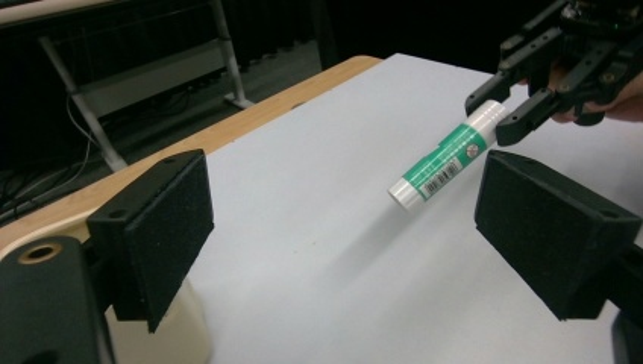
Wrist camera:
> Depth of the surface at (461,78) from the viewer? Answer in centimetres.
55.1 centimetres
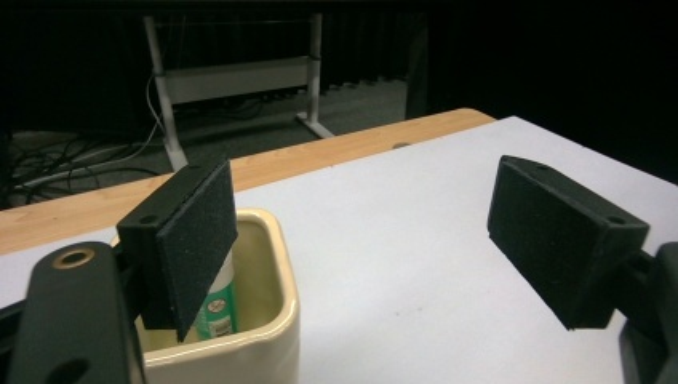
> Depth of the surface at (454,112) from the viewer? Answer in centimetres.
67.0 centimetres
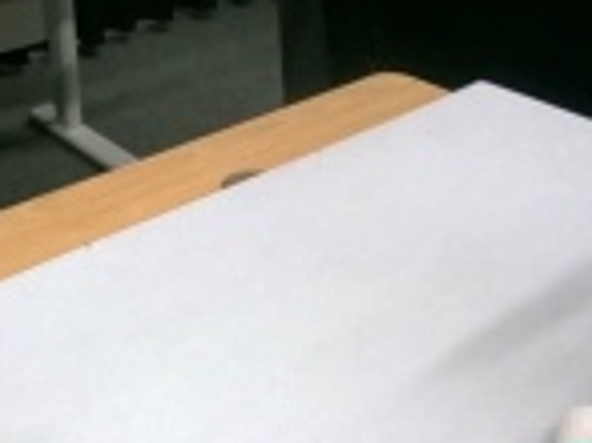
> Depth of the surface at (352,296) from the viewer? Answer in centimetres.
49.0 centimetres
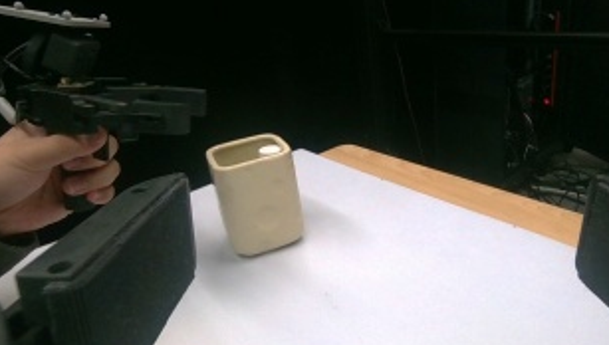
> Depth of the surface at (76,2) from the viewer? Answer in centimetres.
103.6 centimetres
